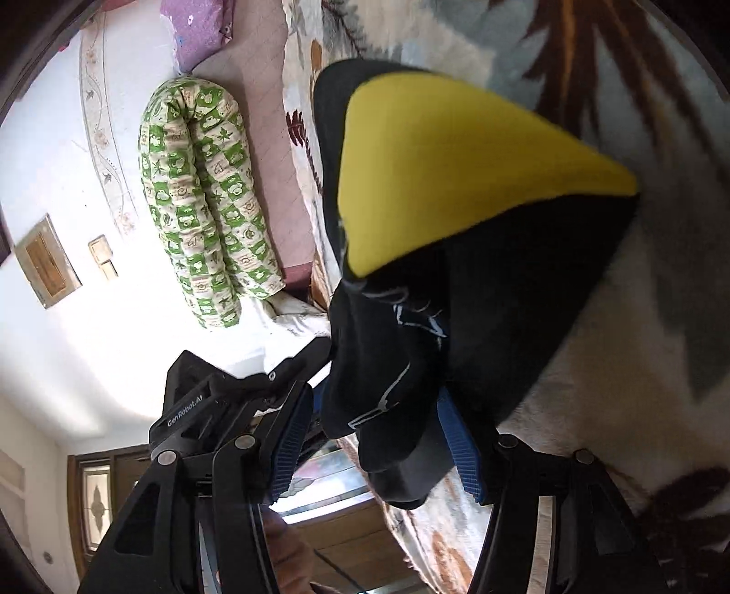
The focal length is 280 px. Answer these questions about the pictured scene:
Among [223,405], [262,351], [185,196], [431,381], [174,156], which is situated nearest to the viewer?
[431,381]

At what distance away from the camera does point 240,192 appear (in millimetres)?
404

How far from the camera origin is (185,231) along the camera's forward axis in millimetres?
375

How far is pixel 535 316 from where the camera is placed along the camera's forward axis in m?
0.07

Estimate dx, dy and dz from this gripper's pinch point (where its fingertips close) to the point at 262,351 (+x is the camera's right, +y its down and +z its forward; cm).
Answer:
(-49.3, 12.8, 105.9)

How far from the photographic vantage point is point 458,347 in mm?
100

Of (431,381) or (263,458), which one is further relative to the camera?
(431,381)

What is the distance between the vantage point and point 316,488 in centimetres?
110.0

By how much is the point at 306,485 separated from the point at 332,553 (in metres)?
0.35

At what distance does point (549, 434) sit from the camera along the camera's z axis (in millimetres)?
78

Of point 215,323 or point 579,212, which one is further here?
point 215,323

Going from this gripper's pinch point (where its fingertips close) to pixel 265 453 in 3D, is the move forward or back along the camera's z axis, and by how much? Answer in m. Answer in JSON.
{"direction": "back", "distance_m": 0.055}

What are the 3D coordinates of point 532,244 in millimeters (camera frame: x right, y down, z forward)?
(43, -19, 65)

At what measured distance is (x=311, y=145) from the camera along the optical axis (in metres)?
0.32

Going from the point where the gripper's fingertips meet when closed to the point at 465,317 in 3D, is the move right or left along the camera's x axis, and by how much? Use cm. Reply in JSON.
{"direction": "right", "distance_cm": 3.1}

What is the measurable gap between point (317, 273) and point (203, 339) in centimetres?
71.6

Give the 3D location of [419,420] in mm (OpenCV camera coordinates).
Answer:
(21, 48, 121)

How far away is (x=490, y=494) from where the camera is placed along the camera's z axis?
0.06 m

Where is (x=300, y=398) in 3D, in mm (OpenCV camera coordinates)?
(-28, 33, 105)

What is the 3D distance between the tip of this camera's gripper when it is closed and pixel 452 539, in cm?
20.3

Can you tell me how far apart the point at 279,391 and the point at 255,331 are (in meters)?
1.04

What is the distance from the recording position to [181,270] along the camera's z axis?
420mm

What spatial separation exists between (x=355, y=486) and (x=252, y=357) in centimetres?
75.0

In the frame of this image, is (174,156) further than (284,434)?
Yes

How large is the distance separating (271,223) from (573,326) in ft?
1.82

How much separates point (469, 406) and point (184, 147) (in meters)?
0.46

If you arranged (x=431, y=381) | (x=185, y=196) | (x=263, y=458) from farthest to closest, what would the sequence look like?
1. (x=185, y=196)
2. (x=431, y=381)
3. (x=263, y=458)
